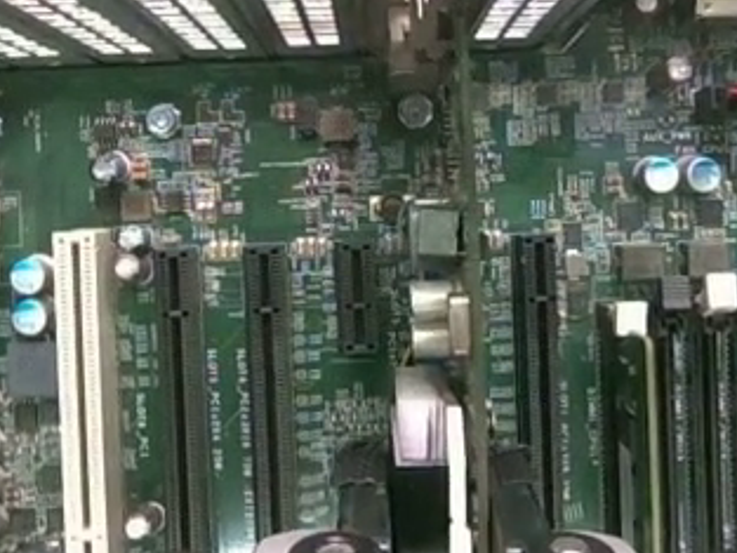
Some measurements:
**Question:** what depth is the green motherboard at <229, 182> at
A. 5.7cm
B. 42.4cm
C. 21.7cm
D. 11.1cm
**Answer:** C

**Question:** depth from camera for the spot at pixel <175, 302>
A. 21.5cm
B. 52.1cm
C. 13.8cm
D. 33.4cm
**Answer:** A

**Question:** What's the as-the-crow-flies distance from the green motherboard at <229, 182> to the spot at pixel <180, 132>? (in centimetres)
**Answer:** 1.6cm

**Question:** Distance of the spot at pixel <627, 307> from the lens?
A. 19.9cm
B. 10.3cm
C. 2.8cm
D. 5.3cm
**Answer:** A

